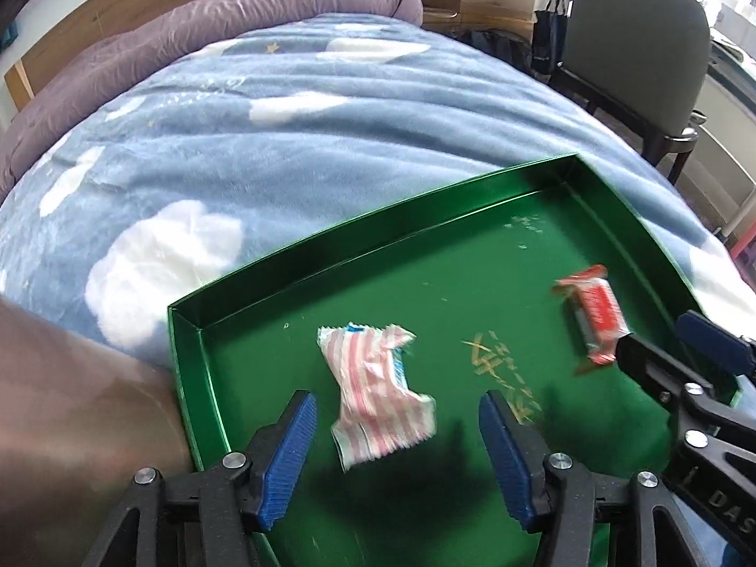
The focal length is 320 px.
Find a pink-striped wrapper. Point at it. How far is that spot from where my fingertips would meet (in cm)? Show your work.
Where the fingertips would meet: pixel (394, 398), depth ≈ 13.1 cm
Pink-striped wrapper: pixel (375, 406), depth ≈ 13.8 cm
Ahead = object depth − fingertip depth = 13.8 − 13.1 = 0.7 cm
Right of the fingertips ≈ -0.8 cm
Down from the fingertips ≈ 0.6 cm
Straight-line distance = √(ahead² + right² + down²) = √(0.7² + (-0.8)² + 0.6²) = 1.2 cm
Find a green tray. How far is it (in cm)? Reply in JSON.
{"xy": [299, 269], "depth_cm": 17.9}
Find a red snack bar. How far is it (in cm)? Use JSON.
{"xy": [593, 314], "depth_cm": 15.8}
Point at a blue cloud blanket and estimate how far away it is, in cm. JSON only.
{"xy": [267, 148], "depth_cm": 23.6}
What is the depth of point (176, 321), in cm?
14.9
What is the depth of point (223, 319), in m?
0.177
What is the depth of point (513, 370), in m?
0.164
